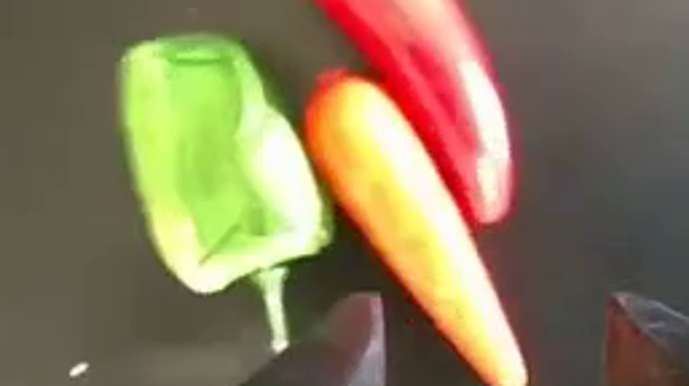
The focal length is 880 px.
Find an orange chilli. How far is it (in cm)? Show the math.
Pixel: (414, 229)
Edge pixels: (382, 258), (459, 210)
Span in pixels = √((459 − 382)² + (258 − 210)²) = 91 px
Real span ≈ 1.4 cm
Distance = focal length × real span / span in pixels = 880 × 1.4 / 91 = 13.5 cm
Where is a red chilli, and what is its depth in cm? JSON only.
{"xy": [411, 52], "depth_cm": 13.0}
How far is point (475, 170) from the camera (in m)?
0.135
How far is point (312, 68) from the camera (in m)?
0.144
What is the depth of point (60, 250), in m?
0.146
